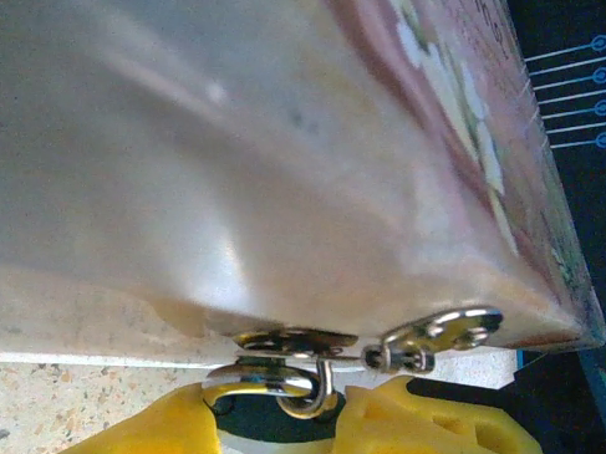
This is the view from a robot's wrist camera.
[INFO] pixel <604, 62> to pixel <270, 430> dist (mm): 650
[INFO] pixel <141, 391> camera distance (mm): 156
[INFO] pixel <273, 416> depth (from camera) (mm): 79
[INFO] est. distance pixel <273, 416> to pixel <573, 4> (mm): 674
